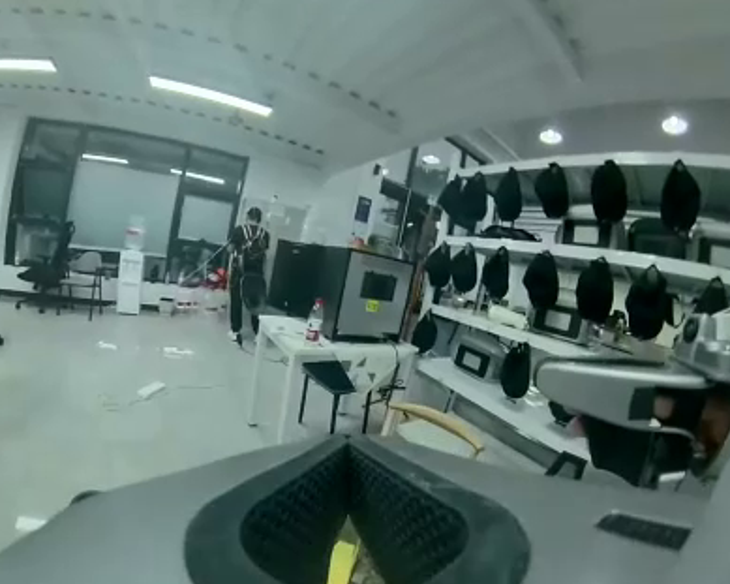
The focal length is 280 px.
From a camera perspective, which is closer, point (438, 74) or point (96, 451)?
point (96, 451)

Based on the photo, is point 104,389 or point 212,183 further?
point 212,183

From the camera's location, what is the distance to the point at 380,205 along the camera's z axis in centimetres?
524.6

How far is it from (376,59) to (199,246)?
11.174ft

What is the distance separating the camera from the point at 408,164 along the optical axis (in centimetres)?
560.4

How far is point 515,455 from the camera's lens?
161.7cm

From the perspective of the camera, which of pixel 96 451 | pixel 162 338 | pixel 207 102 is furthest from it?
pixel 207 102

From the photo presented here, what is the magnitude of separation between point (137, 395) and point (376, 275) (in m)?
1.822

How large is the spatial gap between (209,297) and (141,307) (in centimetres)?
100.8

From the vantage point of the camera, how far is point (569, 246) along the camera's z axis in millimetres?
1106

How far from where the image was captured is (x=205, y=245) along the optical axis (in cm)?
386.1

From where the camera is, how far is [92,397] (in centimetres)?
134.0

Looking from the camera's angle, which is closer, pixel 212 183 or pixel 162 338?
pixel 162 338

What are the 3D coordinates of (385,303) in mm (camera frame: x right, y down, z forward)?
(110, 59, 1494)

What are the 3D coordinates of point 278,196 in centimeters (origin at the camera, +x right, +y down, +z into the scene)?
(-132.1, -149.9, 415.7)

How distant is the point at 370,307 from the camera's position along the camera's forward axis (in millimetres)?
1451

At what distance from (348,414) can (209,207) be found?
3.570 m

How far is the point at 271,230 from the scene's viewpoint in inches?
149.27

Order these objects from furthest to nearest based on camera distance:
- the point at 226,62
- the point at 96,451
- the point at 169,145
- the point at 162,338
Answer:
the point at 169,145, the point at 162,338, the point at 226,62, the point at 96,451

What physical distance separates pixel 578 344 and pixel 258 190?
428.6 cm

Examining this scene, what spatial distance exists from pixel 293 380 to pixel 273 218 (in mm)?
3091

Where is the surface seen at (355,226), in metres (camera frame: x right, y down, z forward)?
(-0.160, -1.182, 5.020)

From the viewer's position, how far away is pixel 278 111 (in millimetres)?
3063
